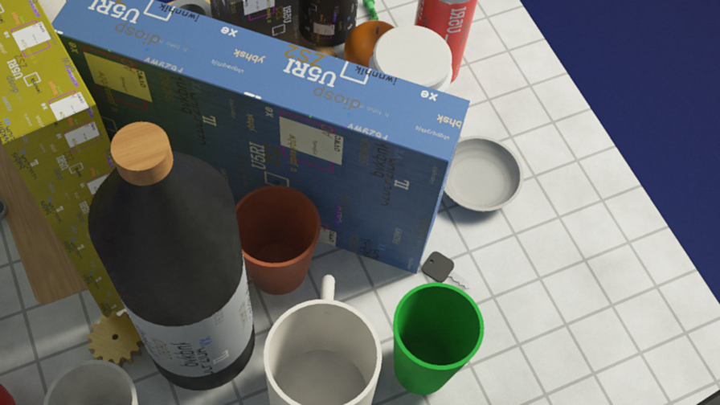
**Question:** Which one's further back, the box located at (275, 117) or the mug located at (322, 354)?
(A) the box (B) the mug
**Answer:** (B) the mug

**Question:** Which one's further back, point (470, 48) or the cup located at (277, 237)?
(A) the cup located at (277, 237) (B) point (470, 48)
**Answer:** (B) point (470, 48)

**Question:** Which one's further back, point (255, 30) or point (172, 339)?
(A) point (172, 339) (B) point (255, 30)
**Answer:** (B) point (255, 30)

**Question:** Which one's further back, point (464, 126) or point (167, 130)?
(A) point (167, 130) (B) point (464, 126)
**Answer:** (B) point (464, 126)

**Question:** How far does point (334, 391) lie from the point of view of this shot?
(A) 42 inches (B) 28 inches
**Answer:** (B) 28 inches

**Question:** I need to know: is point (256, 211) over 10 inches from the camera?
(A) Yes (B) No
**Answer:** (A) Yes

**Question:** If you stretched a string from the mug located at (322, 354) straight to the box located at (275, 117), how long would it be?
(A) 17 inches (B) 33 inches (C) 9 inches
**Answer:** (C) 9 inches

